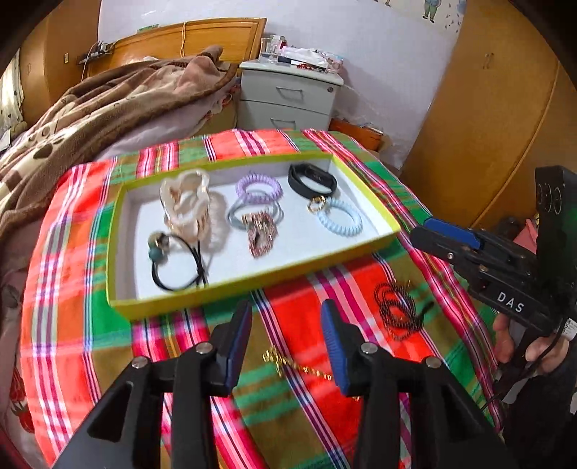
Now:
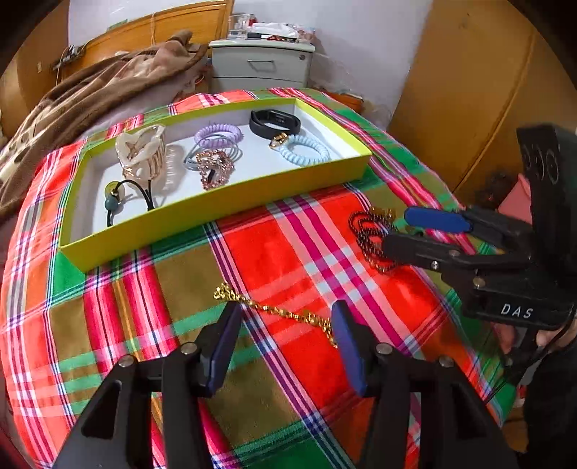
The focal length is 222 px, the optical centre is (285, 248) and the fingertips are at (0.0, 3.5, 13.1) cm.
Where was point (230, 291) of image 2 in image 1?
[277, 355]
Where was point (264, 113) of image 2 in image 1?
[302, 167]
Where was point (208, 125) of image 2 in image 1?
[248, 174]
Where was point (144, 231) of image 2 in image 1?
[197, 298]
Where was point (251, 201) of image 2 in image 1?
[295, 273]
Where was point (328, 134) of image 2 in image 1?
[361, 197]
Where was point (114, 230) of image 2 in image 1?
[170, 298]
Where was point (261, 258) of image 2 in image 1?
[303, 326]
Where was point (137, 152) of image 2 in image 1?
[182, 202]
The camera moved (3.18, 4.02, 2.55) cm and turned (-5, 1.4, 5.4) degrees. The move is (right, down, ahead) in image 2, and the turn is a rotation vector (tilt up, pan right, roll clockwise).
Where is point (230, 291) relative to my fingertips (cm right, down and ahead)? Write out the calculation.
Same point in image 1: (277, 355)
Lens distortion: small
Corrected for the turn = (277, 355) rotated by (5, -1.4, -5.4) degrees = (281, 333)
Disparity in x = 281 − 230 = 51 px
Pixels from centre = 281 − 285 = -4 px
Depth = (focal length × move right − pixels from centre × move ahead) / disparity = (222 × 3.18 − (-4) × 2.55) / 51 = (705.96 − (-10.2)) / 51 = 716.16 / 51 = 14.0 cm
Right of the camera ≈ -3.6 cm
Down from the camera ≈ 2.8 cm
From the fingertips = (right, down, depth) − fingertips = (-3.6, 2.8, 14.0) − (0.0, 3.5, 13.1) = (-3.6, -0.7, 0.9) cm
Between the fingers? maybe
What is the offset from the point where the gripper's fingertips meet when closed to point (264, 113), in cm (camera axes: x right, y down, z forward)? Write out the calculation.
Same point in image 1: (302, 167)
Lens distortion: too large to triangulate
Estimated depth ≈ 24.5 cm
Right of the camera ≈ -2.7 cm
Down from the camera ≈ -17.2 cm
From the fingertips = (right, down, depth) − fingertips = (-2.7, -17.2, 24.5) − (0.0, 3.5, 13.1) = (-2.7, -20.7, 11.4) cm
Between the fingers? no
